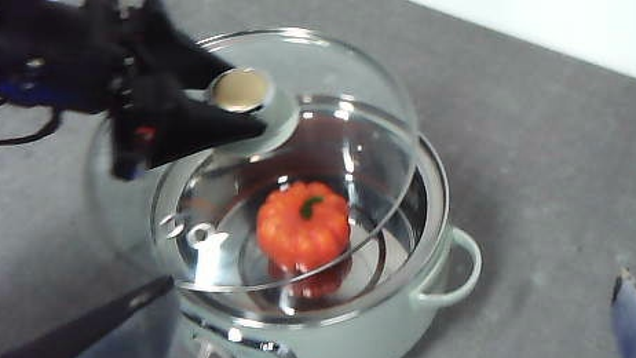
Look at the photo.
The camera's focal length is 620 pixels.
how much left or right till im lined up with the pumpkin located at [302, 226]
Left: 7.9 cm.
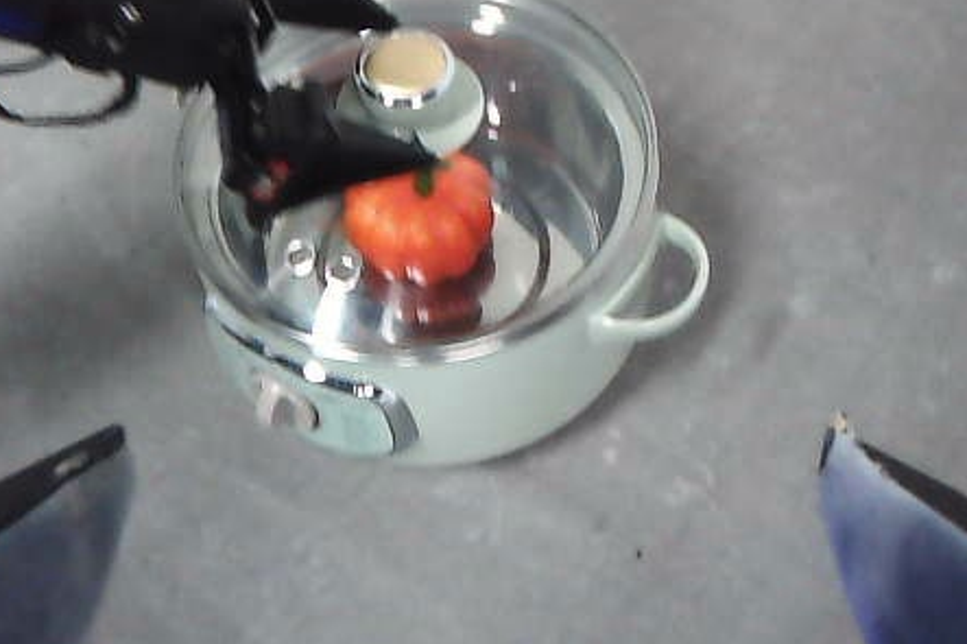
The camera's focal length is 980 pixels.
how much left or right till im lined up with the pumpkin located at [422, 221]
Left: 2.9 cm.
